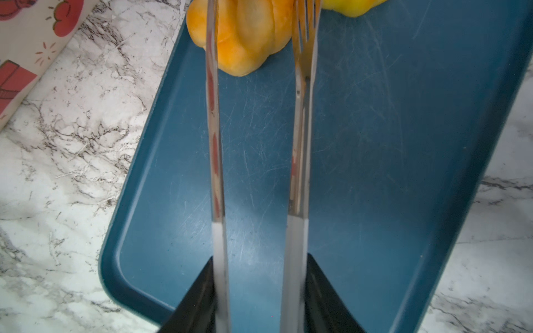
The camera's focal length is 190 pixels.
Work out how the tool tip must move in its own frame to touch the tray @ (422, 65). right: 13.7 cm, up: 8.6 cm, forward: 11.3 cm
